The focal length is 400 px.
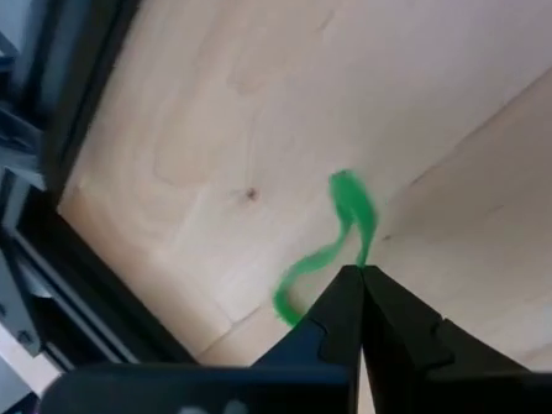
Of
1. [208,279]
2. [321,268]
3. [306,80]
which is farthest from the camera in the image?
[208,279]

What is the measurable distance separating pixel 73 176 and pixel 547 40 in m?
0.170

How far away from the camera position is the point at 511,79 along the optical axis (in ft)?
0.280

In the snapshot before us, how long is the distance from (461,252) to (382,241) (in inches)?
0.87

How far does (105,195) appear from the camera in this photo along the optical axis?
168 mm

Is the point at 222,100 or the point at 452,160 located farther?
the point at 222,100

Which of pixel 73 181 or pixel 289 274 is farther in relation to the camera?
pixel 73 181

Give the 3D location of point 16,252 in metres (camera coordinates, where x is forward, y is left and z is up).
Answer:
(0.194, 0.119, -0.021)

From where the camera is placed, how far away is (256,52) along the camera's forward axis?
113 mm

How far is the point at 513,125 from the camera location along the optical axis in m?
0.089

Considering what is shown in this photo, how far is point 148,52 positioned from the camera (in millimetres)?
131

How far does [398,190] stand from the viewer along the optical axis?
0.108 metres

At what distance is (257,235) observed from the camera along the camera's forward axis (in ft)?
0.451

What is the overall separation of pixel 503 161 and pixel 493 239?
0.021 m

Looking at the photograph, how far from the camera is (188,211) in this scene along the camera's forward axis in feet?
0.488

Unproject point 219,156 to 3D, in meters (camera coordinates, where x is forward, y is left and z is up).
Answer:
(0.133, 0.018, 0.016)

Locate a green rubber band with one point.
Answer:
[334,249]
